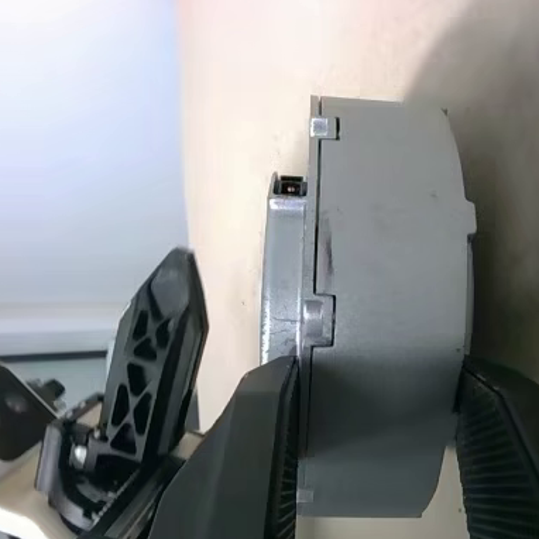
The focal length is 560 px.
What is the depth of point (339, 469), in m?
0.09
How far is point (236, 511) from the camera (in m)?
0.06
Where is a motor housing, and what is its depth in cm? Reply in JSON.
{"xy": [385, 297], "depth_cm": 8.5}
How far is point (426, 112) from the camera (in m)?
0.10
